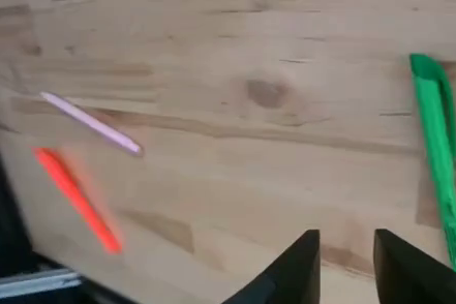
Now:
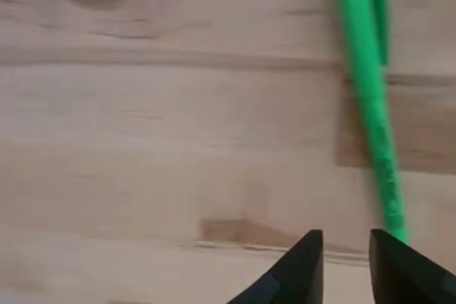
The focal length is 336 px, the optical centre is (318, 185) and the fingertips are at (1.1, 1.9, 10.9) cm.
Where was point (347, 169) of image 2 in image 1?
[424, 227]
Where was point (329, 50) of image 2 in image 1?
[416, 141]
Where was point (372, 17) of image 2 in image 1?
[442, 120]
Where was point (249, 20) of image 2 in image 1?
[360, 118]
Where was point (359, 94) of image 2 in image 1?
[433, 176]
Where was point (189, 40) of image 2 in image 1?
[321, 129]
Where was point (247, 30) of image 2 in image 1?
[359, 125]
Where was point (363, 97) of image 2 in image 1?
[435, 178]
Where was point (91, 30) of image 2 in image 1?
[265, 120]
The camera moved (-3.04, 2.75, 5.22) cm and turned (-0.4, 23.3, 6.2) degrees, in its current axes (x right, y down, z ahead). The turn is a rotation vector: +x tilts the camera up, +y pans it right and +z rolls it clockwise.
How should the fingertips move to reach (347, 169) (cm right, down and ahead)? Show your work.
Same point in image 1: (424, 227)
Lens distortion: small
Corrected for the turn = (424, 227) rotated by (0.4, -23.3, -6.2) degrees = (288, 219)
Shift in x = 288 - 347 = -59 px
Pixels from centre = 288 - 318 = -30 px
Depth = (focal length * move right - pixels from centre * move ahead) / shift = (336 * (-3.04) - (-30) * 5.22) / (-59) = (-1021.44 - (-156.6)) / (-59) = -864.84 / (-59) = 14.7 cm
Right of the camera = (x - centre x) * depth / focal length = (347 - 318) * 14.7 / 336 = 1.3 cm
Down from the camera = (y - centre y) * depth / focal length = (169 - 185) * 14.7 / 336 = -0.7 cm
From the fingertips = (right, down, depth) - fingertips = (1.3, -0.7, 14.7) - (1.1, 1.9, 10.9) = (0.2, -2.6, 3.8) cm
Between the fingers? no
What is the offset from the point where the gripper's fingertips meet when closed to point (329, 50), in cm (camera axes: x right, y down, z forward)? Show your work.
Same point in image 1: (416, 141)
Lens distortion: small
Corrected for the turn = (416, 141) rotated by (0.4, -23.3, -6.2) degrees = (272, 137)
Shift in y = 137 - 50 = 87 px
Pixels from centre = 137 - 185 = -48 px
Depth = (focal length * move down - pixels from centre * move ahead) / shift = (336 * 2.75 - (-48) * 5.22) / 87 = (924 - (-250.56)) / 87 = 1174.56 / 87 = 13.5 cm
Right of the camera = (x - centre x) * depth / focal length = (329 - 318) * 13.5 / 336 = 0.4 cm
Down from the camera = (y - centre y) * depth / focal length = (50 - 185) * 13.5 / 336 = -5.4 cm
From the fingertips = (right, down, depth) - fingertips = (0.4, -5.4, 13.5) - (1.1, 1.9, 10.9) = (-0.7, -7.3, 2.6) cm
Between the fingers? no
